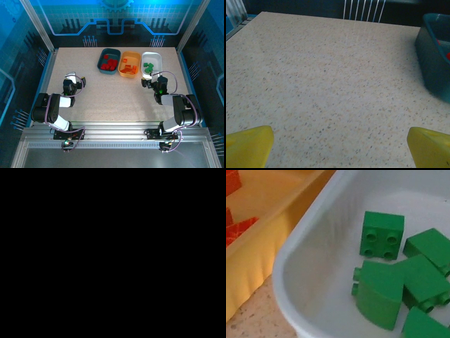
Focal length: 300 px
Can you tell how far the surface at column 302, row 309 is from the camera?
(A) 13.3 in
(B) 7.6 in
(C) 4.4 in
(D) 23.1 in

(B) 7.6 in

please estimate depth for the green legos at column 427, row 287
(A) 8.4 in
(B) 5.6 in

(A) 8.4 in

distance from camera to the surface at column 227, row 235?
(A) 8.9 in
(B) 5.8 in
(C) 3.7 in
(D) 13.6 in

(A) 8.9 in

